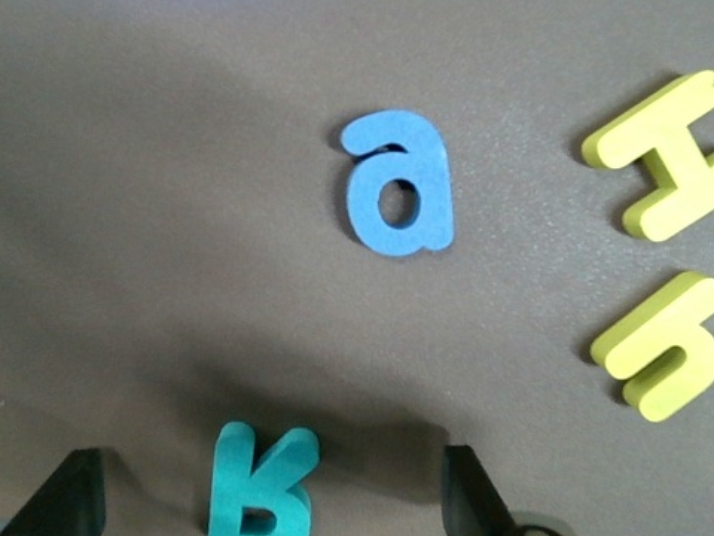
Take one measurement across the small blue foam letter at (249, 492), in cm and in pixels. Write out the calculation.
Physical size ≈ 2.4 cm
Edges: (212, 489), (308, 499)
Apparent size = √((308 - 212)² + (499 - 489)²) = 97 px
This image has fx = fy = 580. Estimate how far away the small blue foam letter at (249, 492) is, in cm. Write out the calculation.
Distance from the camera = focal length × physical size / apparent size = 580 × 2.4 / 97 = 14.4 cm
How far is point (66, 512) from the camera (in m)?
0.126
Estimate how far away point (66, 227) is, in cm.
14.0
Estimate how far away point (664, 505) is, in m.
0.152
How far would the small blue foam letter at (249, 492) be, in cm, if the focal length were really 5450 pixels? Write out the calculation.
Distance from the camera = focal length × physical size / apparent size = 5450 × 2.4 / 97 = 134.8 cm
